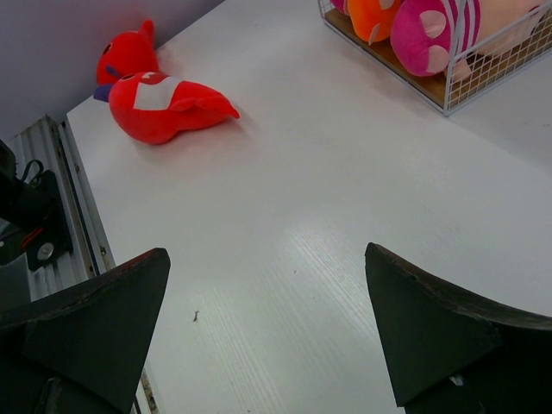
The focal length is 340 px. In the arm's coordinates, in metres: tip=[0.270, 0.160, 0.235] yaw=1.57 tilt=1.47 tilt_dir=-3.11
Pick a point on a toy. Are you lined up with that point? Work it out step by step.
Toy: at (153, 105)
Going straight down, the gripper lands at: (338, 351)
Gap right in the image: about -0.213 m
Gap up in the image: about 0.324 m
Image right, in the arm's axes = (cos(yaw), sin(yaw)) = (cos(1.57), sin(1.57)) = (0.001, 1.000)
Image up, in the arm's axes = (-sin(yaw), cos(yaw)) = (-1.000, 0.001)
Move = gap right * image right + gap up * image up = -0.213 * (0.001, 1.000) + 0.324 * (-1.000, 0.001) = (-0.324, -0.213) m
Goal = tip + move = (0.270, 0.160) + (-0.324, -0.213) = (-0.054, -0.053) m
Distance to move = sqrt((-0.324)^2 + (-0.213)^2) = 0.388 m
Lined up (within 0.02 m)? 0.388 >= 0.02, so no
